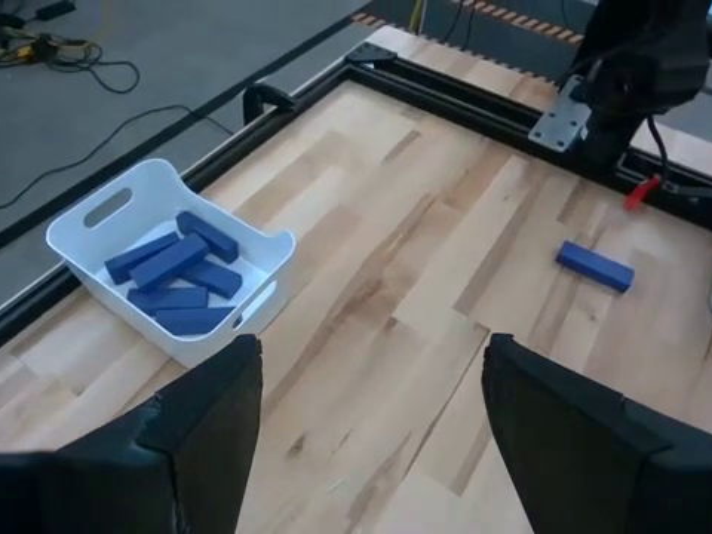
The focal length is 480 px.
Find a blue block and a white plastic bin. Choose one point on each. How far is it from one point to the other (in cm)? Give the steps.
Blue block: pixel (582, 260), depth ≈ 50.2 cm
White plastic bin: pixel (126, 214), depth ≈ 48.4 cm
Gap across the image ≈ 47.2 cm
Depth gap = 50.2 − 48.4 = 1.8 cm
Total distance = √(gap across the image² + depth gap²) = √(47.2² + 1.8²) = 47.2 cm
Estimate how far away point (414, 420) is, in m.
0.409
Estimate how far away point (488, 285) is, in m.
0.498
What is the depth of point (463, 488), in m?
0.377
